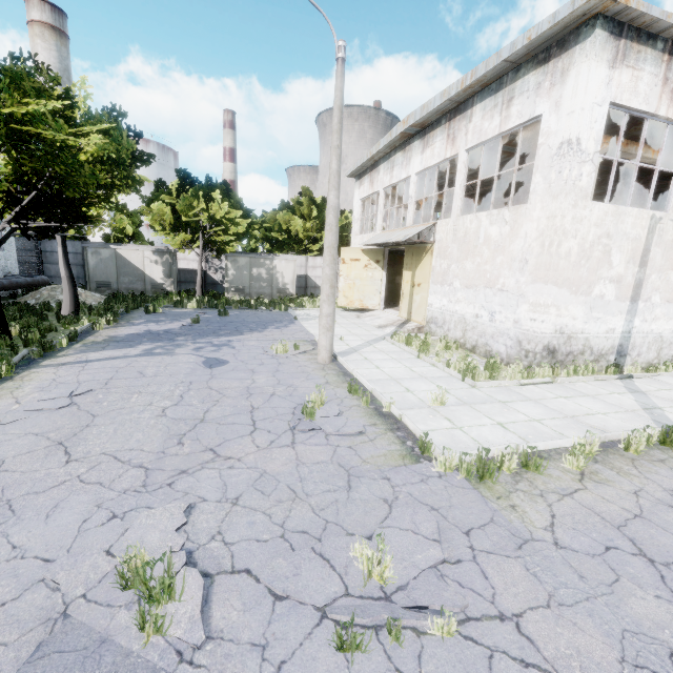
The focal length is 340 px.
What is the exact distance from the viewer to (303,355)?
11.5m

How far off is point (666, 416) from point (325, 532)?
9048mm

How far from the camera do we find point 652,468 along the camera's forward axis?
5.79 m

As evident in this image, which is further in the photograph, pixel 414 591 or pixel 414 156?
pixel 414 156

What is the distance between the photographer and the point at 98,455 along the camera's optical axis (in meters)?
5.20

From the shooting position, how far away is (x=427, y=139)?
16406 millimetres

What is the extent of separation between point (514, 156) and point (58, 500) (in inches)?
982

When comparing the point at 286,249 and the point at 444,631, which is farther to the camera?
the point at 286,249

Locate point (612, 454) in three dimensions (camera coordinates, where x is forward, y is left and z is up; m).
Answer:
(6.16, -5.06, -2.17)

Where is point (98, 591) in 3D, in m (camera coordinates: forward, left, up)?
(3.13, 2.21, -2.37)

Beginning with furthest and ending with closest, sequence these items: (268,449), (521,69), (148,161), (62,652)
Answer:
1. (148,161)
2. (521,69)
3. (268,449)
4. (62,652)

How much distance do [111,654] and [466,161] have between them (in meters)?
16.5

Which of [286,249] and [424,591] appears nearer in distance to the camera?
[424,591]

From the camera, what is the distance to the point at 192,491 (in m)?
4.53

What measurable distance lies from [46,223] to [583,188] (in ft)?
55.1

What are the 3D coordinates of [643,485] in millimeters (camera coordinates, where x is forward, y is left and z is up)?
(5289, -4818, -2339)

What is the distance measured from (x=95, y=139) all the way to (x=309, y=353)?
32.9 ft

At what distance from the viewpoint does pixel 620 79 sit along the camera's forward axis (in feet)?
30.7

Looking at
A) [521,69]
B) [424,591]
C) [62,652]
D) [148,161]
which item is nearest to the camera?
[62,652]

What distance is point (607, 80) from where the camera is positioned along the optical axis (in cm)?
923

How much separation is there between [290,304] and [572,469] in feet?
64.8

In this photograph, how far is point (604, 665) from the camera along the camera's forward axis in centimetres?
278

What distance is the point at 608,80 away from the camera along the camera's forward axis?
30.3 ft
